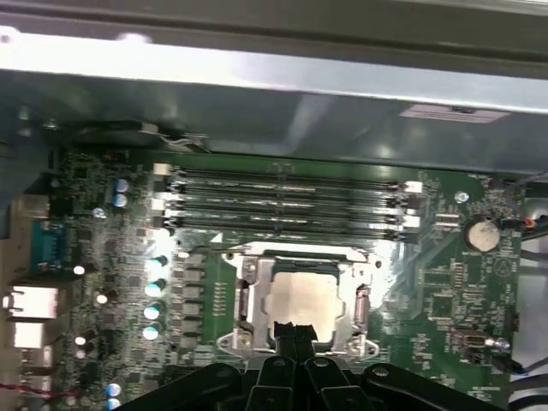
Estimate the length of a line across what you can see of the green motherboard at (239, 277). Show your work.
Physical size ≈ 28.3 cm
Opposite edges: (82, 279), (516, 274)
Size in the image = sqrt((516 - 82)^2 + (279 - 274)^2) = 434 px
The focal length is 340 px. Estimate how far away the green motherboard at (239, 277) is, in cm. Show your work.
Distance from the camera = focal length * physical size / size in the image = 340 * 28.3 / 434 = 22.2 cm
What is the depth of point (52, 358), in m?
0.198
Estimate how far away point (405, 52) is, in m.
0.066
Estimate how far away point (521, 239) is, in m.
0.224
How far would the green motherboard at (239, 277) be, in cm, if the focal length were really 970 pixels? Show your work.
Distance from the camera = focal length * physical size / size in the image = 970 * 28.3 / 434 = 63.3 cm
